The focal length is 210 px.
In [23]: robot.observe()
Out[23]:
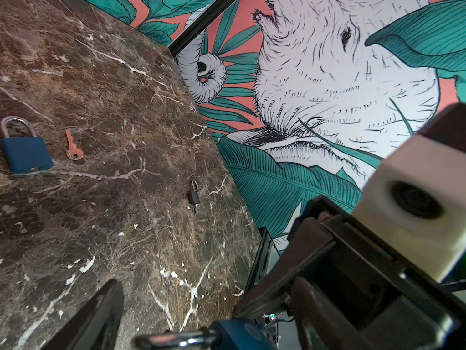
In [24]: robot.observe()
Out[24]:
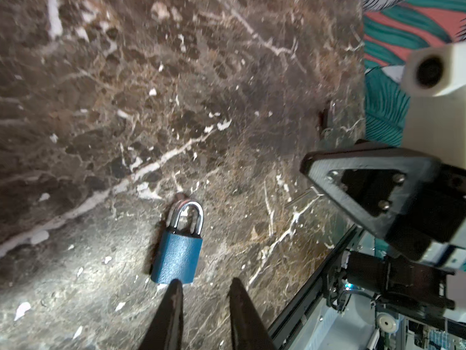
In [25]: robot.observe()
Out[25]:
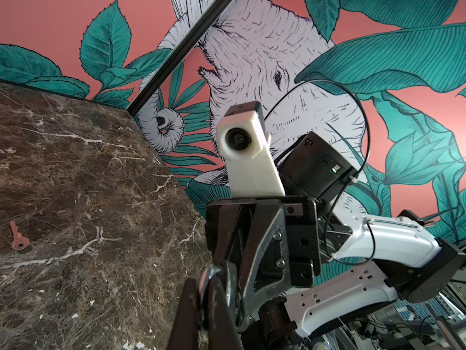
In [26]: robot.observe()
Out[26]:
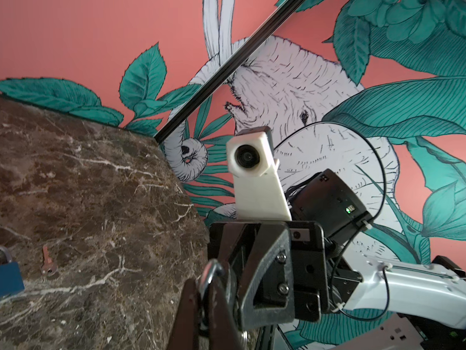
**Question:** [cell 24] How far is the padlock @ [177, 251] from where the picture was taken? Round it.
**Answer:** 16 cm

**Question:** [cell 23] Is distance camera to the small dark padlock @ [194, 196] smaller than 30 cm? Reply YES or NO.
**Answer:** NO

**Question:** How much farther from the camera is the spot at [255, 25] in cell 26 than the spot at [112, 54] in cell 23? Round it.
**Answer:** 32 cm

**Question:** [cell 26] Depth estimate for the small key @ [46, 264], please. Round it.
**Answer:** 27 cm

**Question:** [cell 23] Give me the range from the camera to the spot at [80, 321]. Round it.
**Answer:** 6 cm

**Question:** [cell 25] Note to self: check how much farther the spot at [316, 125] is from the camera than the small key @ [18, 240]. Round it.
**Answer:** 46 cm

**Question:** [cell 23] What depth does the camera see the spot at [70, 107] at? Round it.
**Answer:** 28 cm

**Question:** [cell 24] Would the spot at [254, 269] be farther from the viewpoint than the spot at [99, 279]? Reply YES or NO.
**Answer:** YES

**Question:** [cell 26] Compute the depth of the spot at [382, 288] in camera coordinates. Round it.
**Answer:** 29 cm

